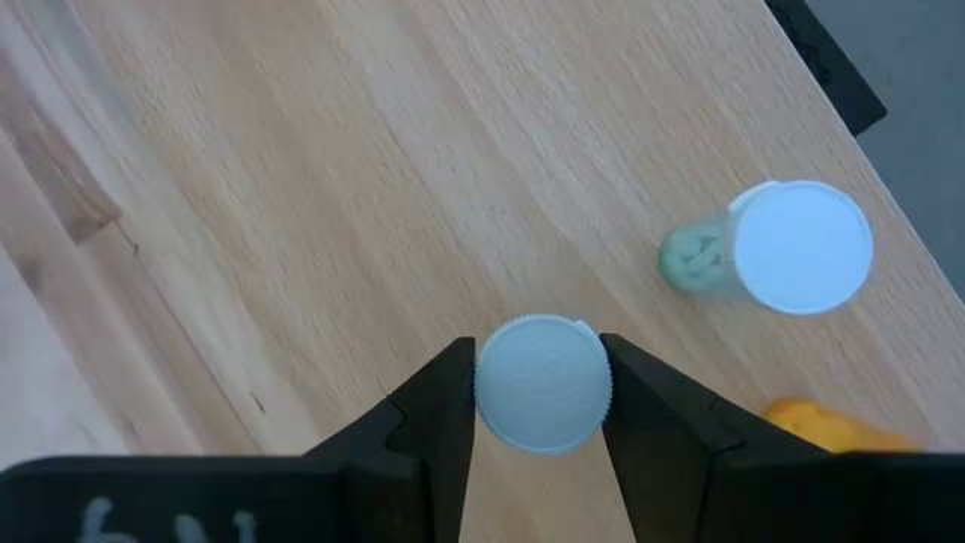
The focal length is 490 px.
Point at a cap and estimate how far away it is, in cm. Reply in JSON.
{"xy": [545, 386], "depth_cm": 9.1}
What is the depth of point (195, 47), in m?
0.17
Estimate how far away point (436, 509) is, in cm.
6.8
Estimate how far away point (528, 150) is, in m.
0.16
